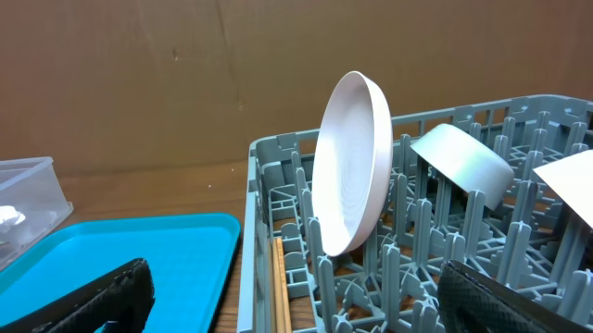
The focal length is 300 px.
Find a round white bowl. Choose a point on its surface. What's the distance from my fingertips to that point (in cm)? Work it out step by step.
Where the fingertips would meet: at (293, 275), depth ≈ 9.5 cm
Round white bowl: at (476, 169), depth ≈ 30.4 cm
Forward = object depth − fingertip depth = 30.4 − 9.5 = 20.9 cm
Right of the fingertips ≈ 18.6 cm
Down from the fingertips ≈ -3.0 cm
Distance = √(forward² + right² + down²) = √(20.9² + 18.6² + (-3.0)²) = 28.1 cm
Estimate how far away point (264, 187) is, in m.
0.444
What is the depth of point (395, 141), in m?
0.488
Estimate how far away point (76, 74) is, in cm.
58.9
